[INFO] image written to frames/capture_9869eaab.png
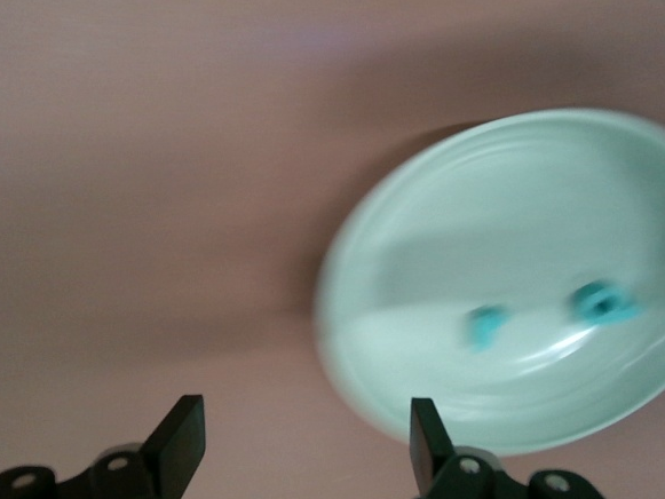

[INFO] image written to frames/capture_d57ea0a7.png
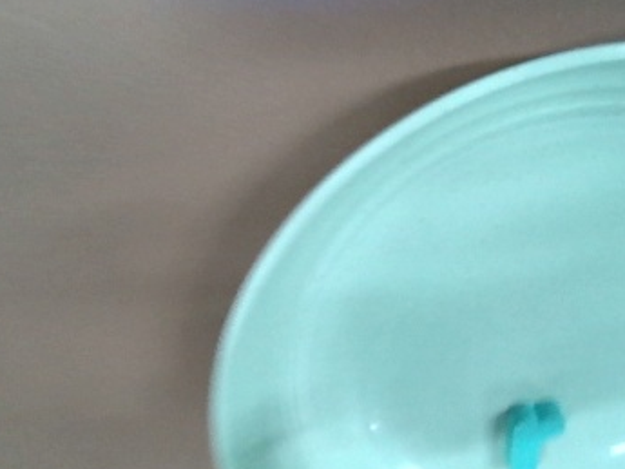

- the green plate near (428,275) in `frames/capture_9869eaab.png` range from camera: 23.6cm
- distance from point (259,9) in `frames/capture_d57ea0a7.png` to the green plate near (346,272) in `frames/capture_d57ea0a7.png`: 6.6cm
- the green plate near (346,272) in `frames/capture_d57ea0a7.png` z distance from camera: 18.1cm
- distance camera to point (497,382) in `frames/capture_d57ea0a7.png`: 19.9cm
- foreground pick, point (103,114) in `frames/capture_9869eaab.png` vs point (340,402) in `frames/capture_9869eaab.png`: point (103,114) in `frames/capture_9869eaab.png`
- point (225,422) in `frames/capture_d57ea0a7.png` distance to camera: 17.9cm
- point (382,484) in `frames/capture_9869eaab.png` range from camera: 31.9cm
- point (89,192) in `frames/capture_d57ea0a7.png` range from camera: 17.9cm
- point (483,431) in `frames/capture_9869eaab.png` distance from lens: 26.9cm
